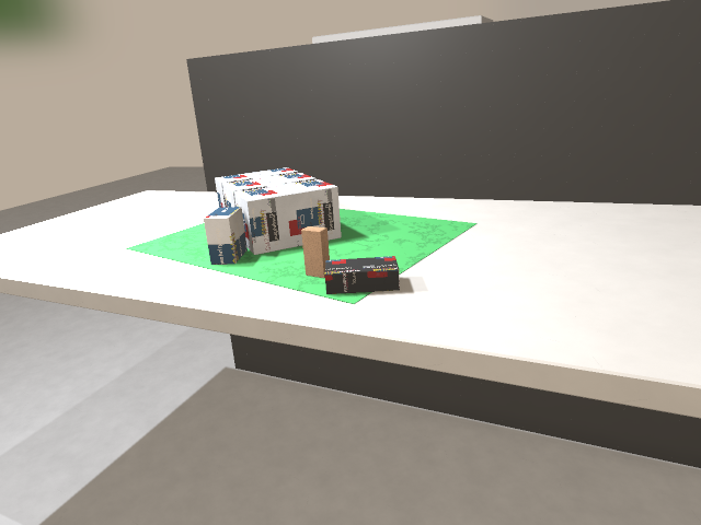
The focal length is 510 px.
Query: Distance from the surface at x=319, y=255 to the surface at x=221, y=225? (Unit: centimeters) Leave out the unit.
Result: 15.8
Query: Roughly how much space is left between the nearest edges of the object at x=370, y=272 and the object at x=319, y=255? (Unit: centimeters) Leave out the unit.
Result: 0.7
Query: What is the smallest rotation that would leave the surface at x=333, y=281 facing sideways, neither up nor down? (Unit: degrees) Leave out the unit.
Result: 0
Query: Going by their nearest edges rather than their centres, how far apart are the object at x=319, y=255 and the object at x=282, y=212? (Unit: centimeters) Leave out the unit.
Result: 11.2
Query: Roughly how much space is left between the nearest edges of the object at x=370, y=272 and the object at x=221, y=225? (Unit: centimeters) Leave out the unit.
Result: 15.6
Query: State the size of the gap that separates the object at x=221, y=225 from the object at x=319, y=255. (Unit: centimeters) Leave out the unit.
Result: 12.1
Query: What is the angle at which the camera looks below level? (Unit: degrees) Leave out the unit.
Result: 20
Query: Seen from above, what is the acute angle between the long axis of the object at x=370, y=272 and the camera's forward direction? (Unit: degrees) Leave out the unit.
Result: 90
